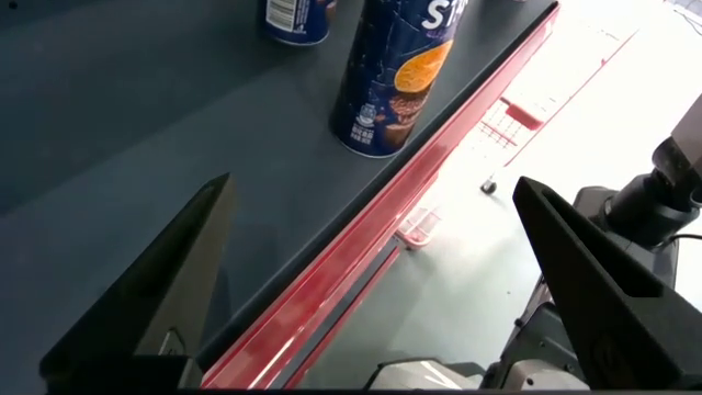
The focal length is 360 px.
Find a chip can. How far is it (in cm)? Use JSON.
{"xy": [406, 32], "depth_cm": 20.2}
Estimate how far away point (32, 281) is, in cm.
18.3
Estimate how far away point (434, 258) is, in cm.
131.2
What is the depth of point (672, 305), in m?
0.078
